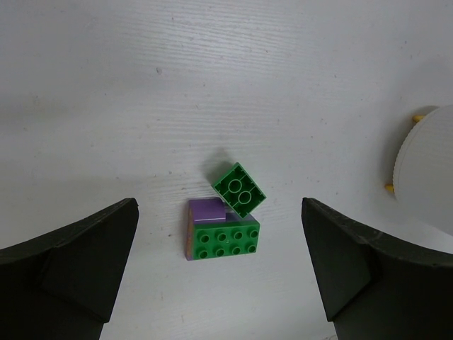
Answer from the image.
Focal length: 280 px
[request] How far are the pincers' tips from the green brick at x=236, y=187? Answer in a sentence.
[reply] Measured at the fingertips, my distance to the green brick at x=236, y=187 is 10.3 centimetres.
